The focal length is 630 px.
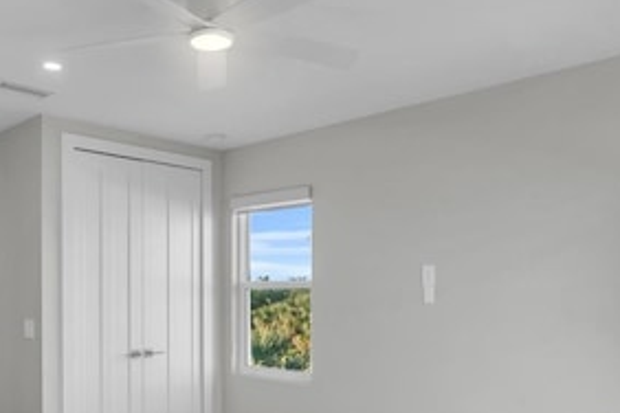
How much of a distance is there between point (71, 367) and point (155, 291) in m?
0.87

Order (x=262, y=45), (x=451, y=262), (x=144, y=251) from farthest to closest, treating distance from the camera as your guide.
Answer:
(x=144, y=251), (x=451, y=262), (x=262, y=45)

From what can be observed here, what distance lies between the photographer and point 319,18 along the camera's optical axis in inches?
110

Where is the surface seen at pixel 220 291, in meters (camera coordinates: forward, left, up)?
(5.10, 0.73, -0.71)

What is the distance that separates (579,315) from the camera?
3.29m

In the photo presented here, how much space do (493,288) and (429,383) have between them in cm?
71

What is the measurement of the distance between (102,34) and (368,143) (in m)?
1.96

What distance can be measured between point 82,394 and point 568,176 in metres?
3.27

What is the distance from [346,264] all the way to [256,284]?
954 millimetres

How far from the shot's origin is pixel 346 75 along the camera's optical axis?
3.55 meters

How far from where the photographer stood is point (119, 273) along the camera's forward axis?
4.44 metres

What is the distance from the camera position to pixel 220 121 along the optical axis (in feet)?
14.4

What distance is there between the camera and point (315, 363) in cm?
442

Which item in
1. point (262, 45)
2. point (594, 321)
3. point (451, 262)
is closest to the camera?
point (262, 45)

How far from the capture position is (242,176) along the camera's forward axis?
5.08 metres

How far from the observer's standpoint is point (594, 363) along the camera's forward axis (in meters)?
3.20

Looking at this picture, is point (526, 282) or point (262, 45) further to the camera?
point (526, 282)

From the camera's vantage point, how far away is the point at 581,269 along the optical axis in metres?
3.32

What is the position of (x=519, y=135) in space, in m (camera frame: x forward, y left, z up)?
(3.63, -1.14, 0.37)

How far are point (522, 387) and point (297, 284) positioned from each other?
1826 mm

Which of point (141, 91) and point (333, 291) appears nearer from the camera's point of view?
point (141, 91)

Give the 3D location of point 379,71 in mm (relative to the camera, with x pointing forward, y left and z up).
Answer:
(3472, -353, 681)
